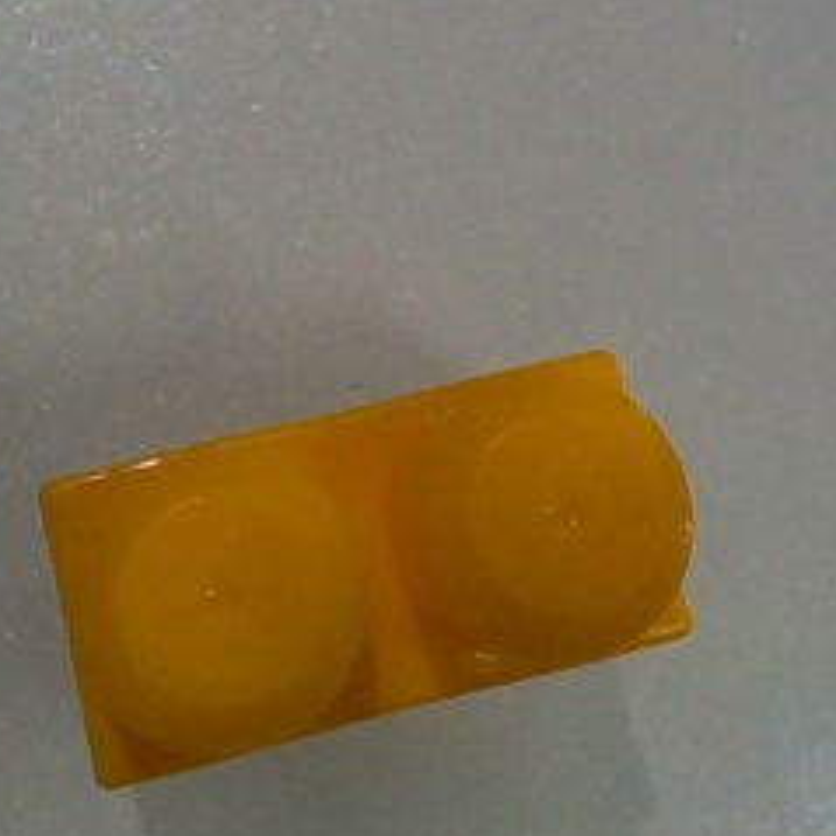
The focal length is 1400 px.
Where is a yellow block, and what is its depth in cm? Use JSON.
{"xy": [285, 582], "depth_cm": 12.3}
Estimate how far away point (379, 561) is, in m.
0.137
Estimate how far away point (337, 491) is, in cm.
13.9
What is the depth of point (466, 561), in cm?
12.4
